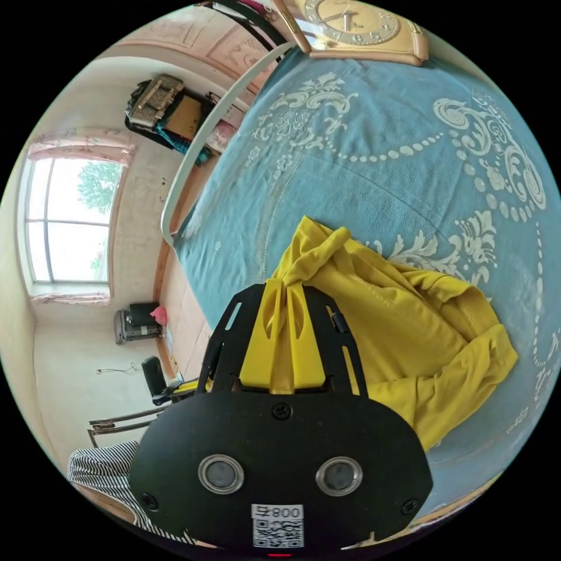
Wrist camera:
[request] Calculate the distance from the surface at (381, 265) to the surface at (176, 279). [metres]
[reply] Approx. 2.721 m
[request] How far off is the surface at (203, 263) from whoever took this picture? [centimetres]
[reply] Approx. 42.3 cm
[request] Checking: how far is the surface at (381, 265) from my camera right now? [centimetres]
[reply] Approx. 16.5 cm
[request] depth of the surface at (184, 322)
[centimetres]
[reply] Approx. 200.9 cm
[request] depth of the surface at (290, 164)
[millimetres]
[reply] Approx. 260 mm
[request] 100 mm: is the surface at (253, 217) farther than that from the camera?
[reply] Yes
